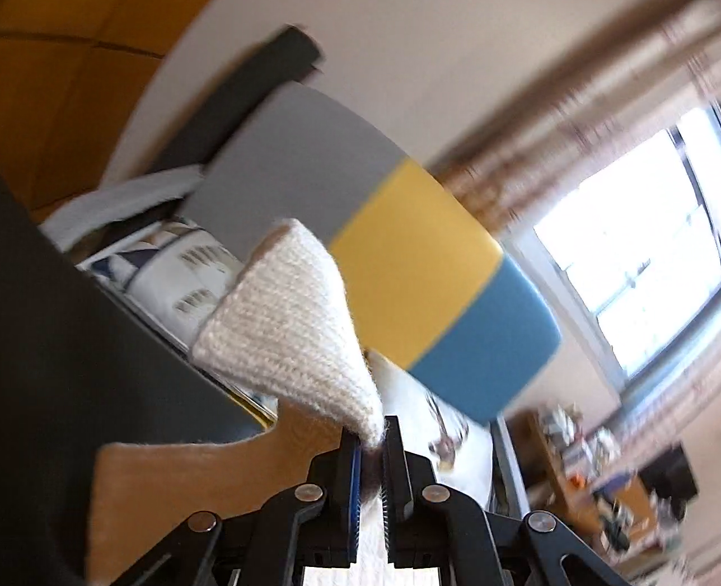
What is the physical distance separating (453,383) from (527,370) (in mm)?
267

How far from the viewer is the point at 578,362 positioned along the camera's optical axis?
1267 millimetres

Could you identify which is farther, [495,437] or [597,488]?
[597,488]

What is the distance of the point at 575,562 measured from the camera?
4.6cm

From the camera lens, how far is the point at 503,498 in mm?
805

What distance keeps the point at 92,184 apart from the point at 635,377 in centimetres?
266.7

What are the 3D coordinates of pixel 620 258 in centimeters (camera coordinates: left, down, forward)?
(-112.6, -18.9, 118.8)

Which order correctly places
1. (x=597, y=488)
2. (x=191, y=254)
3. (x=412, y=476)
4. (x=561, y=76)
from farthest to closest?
(x=597, y=488) → (x=561, y=76) → (x=191, y=254) → (x=412, y=476)

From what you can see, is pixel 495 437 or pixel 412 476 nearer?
pixel 412 476

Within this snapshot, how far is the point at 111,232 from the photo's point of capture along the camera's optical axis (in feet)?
1.847

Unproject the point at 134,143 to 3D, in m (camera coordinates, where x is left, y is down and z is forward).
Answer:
(0.864, -0.605, 1.031)

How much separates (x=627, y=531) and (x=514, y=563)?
2.156 m

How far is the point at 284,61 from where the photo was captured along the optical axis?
791 mm

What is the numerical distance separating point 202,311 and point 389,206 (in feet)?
1.648

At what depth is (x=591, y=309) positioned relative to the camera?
126.2cm

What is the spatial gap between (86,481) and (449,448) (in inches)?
31.14

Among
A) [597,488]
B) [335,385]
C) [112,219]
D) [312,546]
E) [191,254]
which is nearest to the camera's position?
[312,546]

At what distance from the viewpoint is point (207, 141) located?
0.824 m

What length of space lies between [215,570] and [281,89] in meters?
0.972

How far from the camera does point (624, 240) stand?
1.159m

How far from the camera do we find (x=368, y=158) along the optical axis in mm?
825

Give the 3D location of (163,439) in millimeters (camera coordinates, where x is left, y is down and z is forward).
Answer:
(206, 145, 291)
